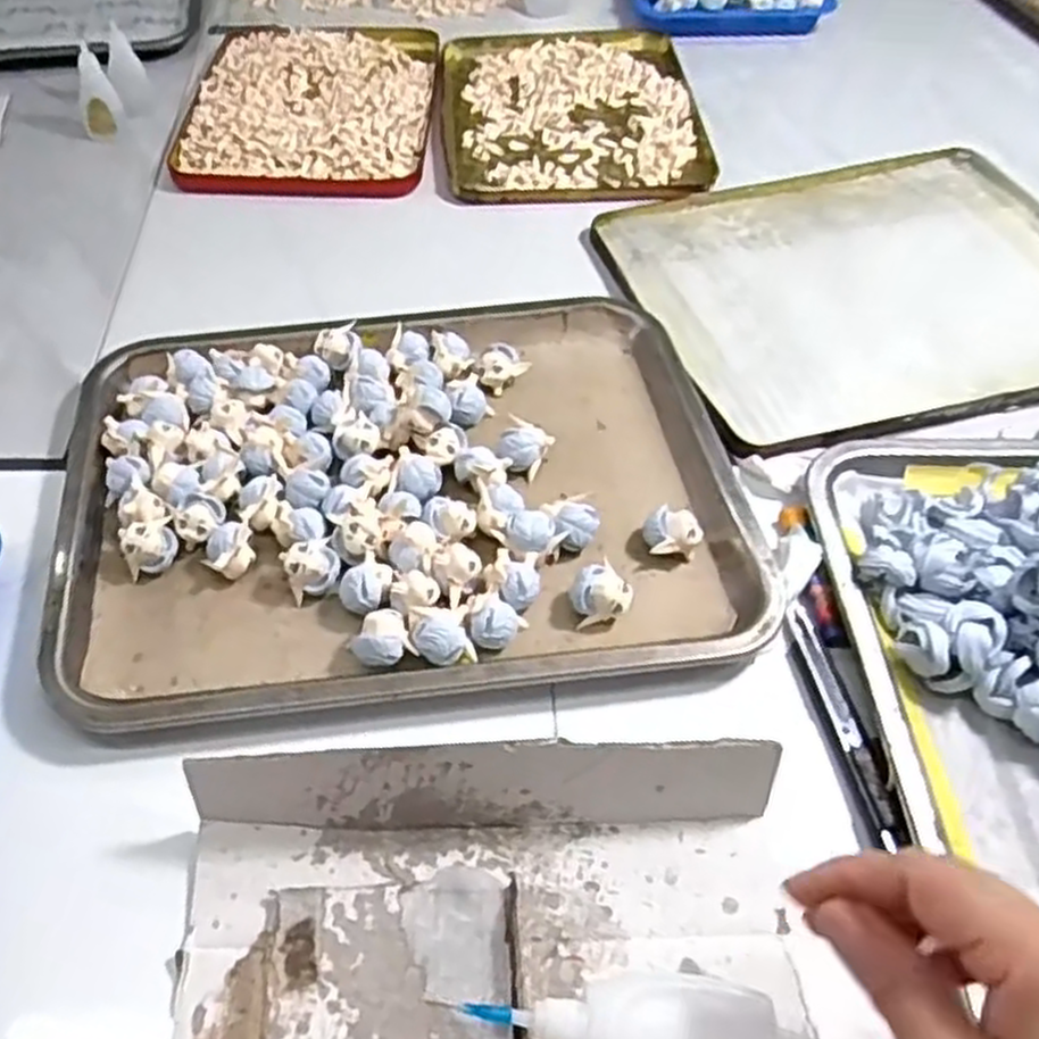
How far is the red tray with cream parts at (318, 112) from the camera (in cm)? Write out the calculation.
Opposite edges: (180, 117), (431, 124)
Actual size across the line of sight ≈ 20.7 cm
Size in the image = √((431 - 180)² + (124 - 117)²) = 251 px
Focal length ≈ 890 px
Distance from the camera = focal length · actual size / size in the image = 890 · 20.7 / 251 = 73.4 cm
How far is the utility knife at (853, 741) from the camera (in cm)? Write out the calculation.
Opposite edges: (794, 606), (890, 851)
Actual size across the line of sight ≈ 11.5 cm
Size in the image = √((890 - 794)² + (851 - 606)²) = 263 px
Distance from the camera = focal length · actual size / size in the image = 890 · 11.5 / 263 = 38.9 cm
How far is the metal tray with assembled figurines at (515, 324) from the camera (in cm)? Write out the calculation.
Opposite edges: (41, 629), (765, 538)
Actual size across the line of sight ≈ 38.9 cm
Size in the image = √((765 - 41)² + (629 - 538)²) = 730 px
Distance from the camera = focal length · actual size / size in the image = 890 · 38.9 / 730 = 47.4 cm
